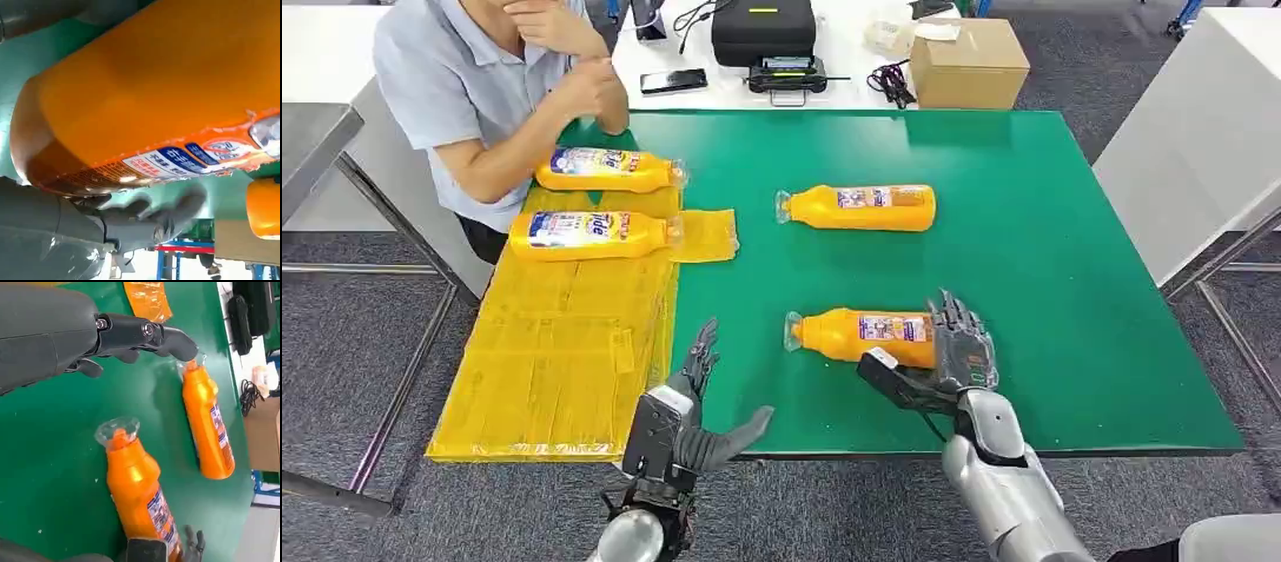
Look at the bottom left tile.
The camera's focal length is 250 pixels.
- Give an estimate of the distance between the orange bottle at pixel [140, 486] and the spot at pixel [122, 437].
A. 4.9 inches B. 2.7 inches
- B.
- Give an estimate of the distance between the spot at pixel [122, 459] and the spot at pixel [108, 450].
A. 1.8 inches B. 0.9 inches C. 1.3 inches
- B.
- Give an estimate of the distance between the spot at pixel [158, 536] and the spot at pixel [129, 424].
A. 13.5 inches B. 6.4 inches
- B.
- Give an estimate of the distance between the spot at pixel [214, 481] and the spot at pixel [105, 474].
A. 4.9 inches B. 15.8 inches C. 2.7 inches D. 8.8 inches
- B.
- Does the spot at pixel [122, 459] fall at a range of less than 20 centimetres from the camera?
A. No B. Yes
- A.
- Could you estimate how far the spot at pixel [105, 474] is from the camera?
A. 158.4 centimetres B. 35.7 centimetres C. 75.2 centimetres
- B.
